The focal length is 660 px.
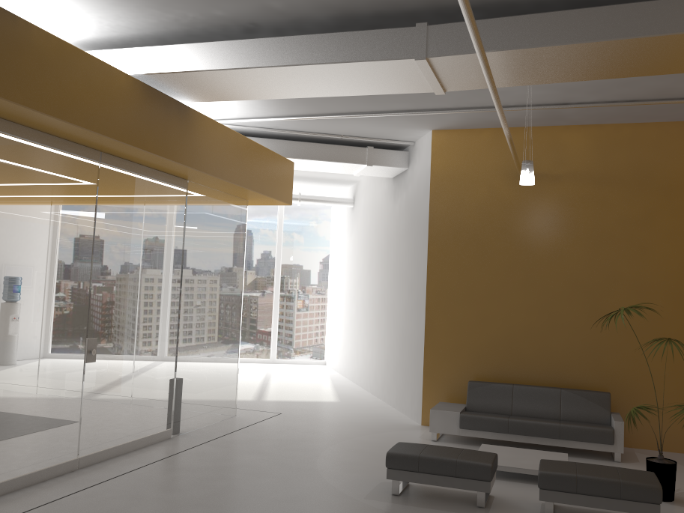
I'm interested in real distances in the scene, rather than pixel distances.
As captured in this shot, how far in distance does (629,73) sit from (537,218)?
375 cm

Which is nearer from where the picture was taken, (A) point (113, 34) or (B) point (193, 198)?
(A) point (113, 34)

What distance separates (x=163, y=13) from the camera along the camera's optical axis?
6.31m

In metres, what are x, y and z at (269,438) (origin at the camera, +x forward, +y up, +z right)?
(8.64, -2.36, -0.94)

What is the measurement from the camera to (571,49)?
18.2 feet

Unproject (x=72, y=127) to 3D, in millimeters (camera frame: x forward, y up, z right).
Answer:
(5967, 1161, -2430)

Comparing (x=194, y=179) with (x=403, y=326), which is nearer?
(x=194, y=179)

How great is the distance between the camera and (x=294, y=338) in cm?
1776

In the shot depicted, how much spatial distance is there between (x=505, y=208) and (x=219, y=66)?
16.6 ft

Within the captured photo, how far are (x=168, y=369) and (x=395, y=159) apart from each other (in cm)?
529

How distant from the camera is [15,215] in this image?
5.92 metres

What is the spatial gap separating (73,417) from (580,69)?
5.94 m

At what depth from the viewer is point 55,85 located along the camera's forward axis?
5646 millimetres

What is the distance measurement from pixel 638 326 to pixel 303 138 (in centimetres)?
594

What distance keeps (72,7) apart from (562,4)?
4.51 meters

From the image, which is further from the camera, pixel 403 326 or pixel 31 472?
pixel 403 326

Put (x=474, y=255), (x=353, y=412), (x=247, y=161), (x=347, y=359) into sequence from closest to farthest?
(x=247, y=161) < (x=474, y=255) < (x=353, y=412) < (x=347, y=359)

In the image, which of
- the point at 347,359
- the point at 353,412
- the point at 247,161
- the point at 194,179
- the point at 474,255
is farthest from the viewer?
the point at 347,359

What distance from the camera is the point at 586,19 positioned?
542 cm

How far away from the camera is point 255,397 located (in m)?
11.9

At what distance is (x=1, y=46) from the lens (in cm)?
510

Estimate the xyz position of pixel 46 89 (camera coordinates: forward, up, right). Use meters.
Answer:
(5.55, 1.40, -2.48)

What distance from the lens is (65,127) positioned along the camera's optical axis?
598 centimetres
